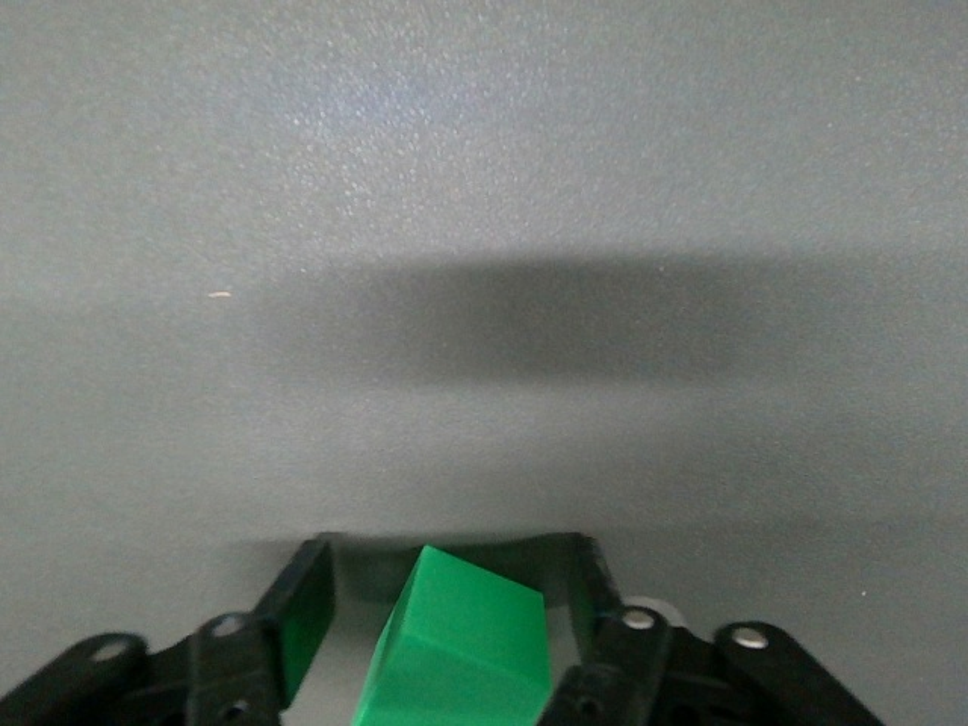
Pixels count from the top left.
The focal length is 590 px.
Question: Say the depth of the green cube near (456, 657). Tell me briefly.
Answer: Estimated at 12.2cm.

